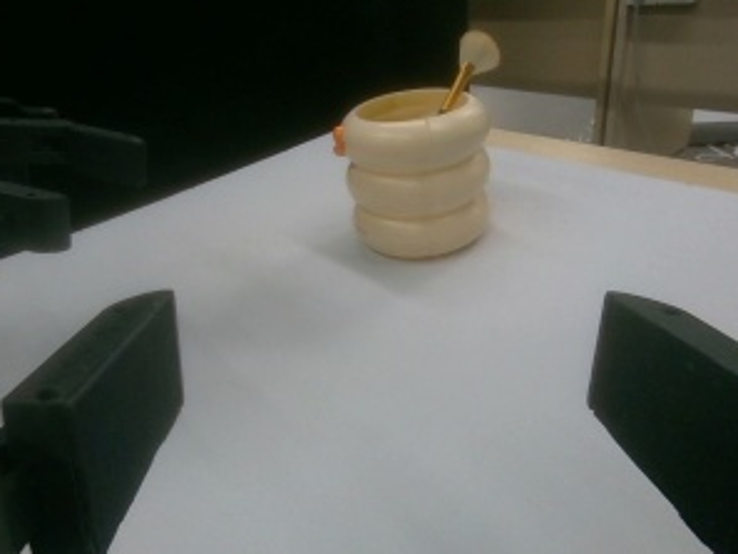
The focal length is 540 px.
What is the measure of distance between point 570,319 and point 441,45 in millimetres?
1013

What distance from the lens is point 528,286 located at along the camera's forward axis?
34.6 centimetres

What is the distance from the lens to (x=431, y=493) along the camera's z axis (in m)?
0.228

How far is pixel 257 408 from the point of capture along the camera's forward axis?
0.925 feet

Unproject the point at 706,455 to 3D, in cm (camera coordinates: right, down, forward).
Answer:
(4.6, 2.5, 7.6)

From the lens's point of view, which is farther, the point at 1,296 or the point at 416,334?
the point at 1,296

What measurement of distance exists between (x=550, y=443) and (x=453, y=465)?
0.044 metres

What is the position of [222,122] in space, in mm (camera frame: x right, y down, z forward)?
(-223, -234, 808)

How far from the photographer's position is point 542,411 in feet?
0.850

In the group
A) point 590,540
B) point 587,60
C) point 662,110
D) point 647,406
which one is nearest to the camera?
point 647,406

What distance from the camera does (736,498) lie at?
72mm

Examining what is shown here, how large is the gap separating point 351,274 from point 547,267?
13.1 centimetres

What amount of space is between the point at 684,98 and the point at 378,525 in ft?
5.414

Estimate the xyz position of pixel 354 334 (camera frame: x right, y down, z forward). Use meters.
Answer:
(-0.009, 0.034, 0.326)

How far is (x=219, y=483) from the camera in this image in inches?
9.59

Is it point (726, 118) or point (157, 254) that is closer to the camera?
point (157, 254)

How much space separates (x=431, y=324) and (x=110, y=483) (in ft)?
0.868

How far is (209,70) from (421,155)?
55.3 centimetres

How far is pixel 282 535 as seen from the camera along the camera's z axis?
0.716ft

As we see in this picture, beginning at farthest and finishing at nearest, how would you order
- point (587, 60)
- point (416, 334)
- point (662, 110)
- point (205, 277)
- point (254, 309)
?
point (662, 110), point (587, 60), point (205, 277), point (254, 309), point (416, 334)

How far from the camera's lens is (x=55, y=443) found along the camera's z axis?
0.209 ft

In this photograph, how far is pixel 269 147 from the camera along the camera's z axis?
2.914 ft

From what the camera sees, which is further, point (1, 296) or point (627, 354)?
point (1, 296)
